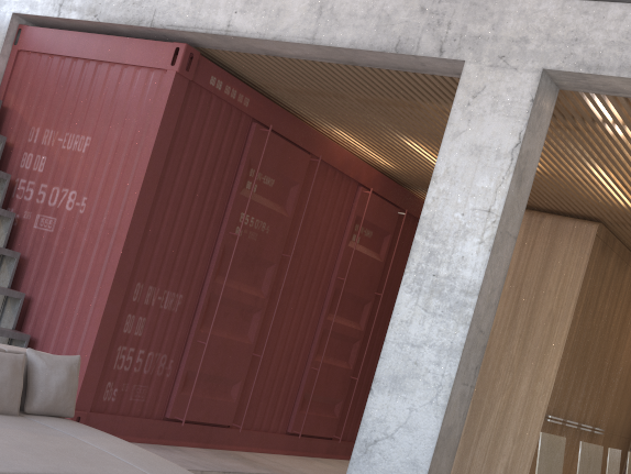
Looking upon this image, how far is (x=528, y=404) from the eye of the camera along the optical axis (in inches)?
367

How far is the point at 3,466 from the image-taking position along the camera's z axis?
4.07m

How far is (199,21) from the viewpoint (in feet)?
24.2

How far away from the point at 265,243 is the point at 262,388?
1455 mm

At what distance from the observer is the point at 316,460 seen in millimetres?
9964

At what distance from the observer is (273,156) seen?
8644 mm

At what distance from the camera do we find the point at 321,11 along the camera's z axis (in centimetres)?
680

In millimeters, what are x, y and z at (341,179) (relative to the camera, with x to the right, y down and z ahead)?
(262, -561, 9668)

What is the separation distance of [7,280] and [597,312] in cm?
585

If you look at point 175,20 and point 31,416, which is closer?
point 31,416

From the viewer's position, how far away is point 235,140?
8.27 metres

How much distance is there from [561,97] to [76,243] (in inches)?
152

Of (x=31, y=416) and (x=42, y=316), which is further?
(x=42, y=316)

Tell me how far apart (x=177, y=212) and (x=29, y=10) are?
7.21 ft

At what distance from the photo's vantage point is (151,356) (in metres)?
7.87

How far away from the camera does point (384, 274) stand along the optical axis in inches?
422

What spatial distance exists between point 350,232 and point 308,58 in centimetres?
305

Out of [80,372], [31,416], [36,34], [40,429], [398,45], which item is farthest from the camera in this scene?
[36,34]

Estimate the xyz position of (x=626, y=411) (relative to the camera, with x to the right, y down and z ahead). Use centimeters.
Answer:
(391, 219, 1178)

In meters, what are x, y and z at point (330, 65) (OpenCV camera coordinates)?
(0.11, -1.24, 7.15)

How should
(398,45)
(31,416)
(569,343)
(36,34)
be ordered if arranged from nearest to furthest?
(31,416) < (398,45) < (36,34) < (569,343)

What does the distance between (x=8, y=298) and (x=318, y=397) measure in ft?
11.5

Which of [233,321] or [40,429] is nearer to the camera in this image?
[40,429]
